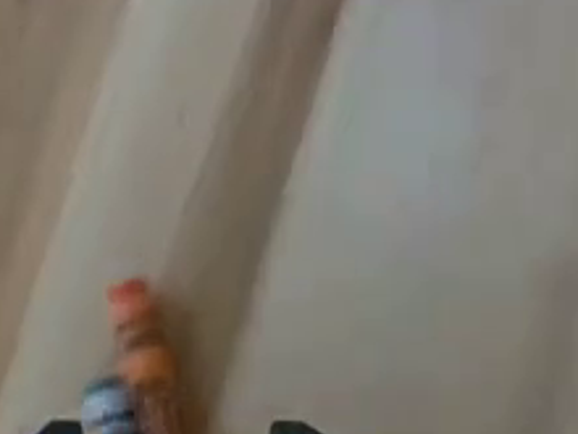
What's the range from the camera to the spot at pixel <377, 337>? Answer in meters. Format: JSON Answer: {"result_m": 0.17}
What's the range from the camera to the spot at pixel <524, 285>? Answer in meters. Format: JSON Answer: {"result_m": 0.17}
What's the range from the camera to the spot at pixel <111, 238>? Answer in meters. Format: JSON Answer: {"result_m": 0.18}
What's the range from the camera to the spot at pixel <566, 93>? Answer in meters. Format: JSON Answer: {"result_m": 0.18}
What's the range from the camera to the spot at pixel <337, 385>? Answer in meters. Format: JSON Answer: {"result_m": 0.17}
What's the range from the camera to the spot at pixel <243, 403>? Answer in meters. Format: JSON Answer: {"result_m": 0.17}
